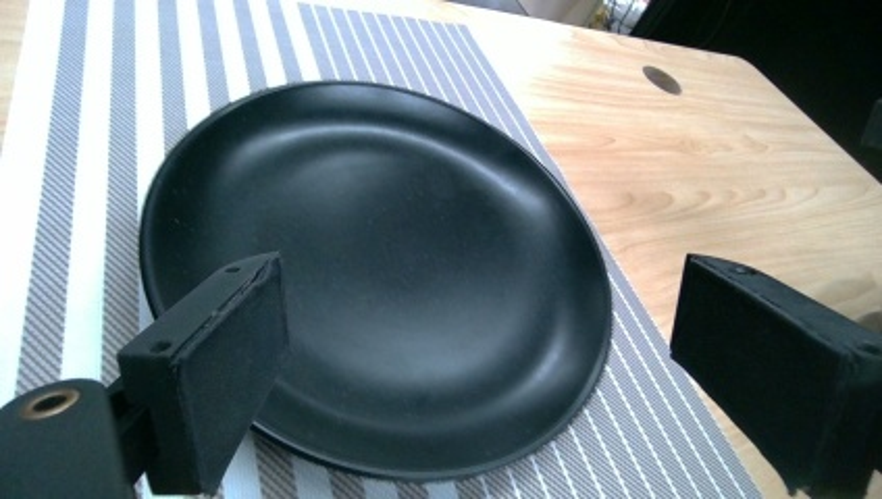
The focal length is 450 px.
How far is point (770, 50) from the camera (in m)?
1.258
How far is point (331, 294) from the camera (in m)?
0.201
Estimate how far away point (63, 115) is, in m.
0.209
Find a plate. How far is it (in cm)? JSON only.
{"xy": [348, 175], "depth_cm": 24.1}
